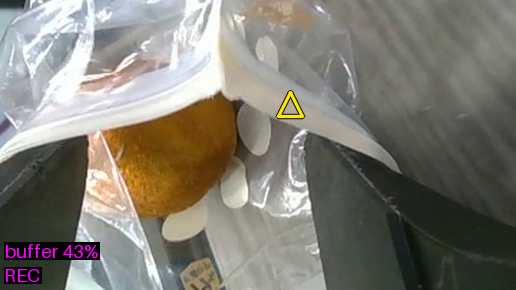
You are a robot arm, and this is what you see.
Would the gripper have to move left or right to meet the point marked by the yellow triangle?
right

